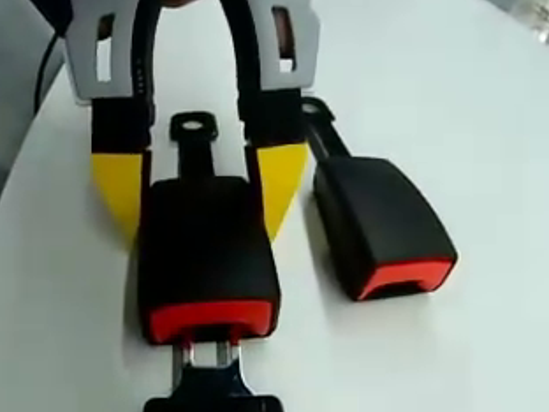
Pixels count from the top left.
(1) How far away does the spot at (363, 375) sit from the point where this was shot?
A: 3.9 inches
B: 9.4 inches
C: 6.0 inches
Solution: C
(2) closer to camera: the spot at (101, 58) or the spot at (389, 215)?
A: the spot at (101, 58)
B: the spot at (389, 215)
Solution: A
(3) Compare the depth of the spot at (419, 92) and the spot at (227, 247). Which is farther?
A: the spot at (419, 92)
B: the spot at (227, 247)
Solution: A
(4) Work out how far the spot at (380, 173) is from the spot at (363, 375).
A: 1.7 inches
B: 2.6 inches
C: 6.2 inches
D: 4.0 inches
Solution: D
(5) Find the depth of the spot at (324, 62).
A: 77.2 inches
B: 24.4 inches
C: 43.4 inches
D: 13.7 inches
Solution: D
(6) Guess how far the spot at (380, 173) is from the lens.
A: 7.7 inches
B: 3.8 inches
Solution: A
